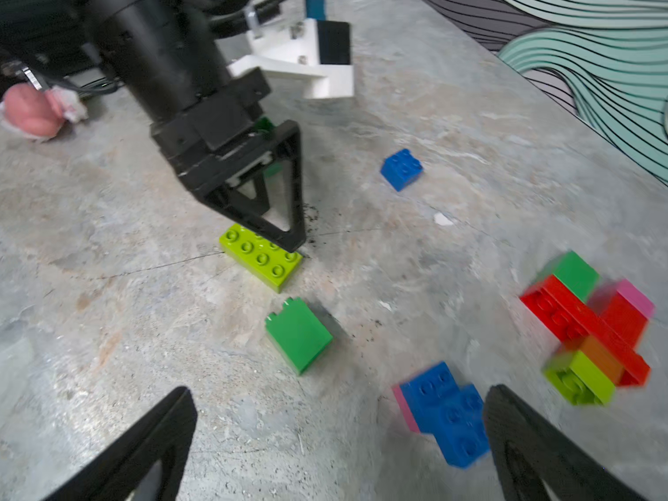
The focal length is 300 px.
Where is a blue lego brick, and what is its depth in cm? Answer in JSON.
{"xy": [403, 168], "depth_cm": 31.4}
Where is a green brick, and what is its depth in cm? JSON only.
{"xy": [300, 336], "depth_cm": 21.2}
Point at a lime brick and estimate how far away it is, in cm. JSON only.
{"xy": [571, 371], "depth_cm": 24.3}
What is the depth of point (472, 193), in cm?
34.7
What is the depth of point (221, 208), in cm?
16.2
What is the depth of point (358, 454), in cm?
21.2
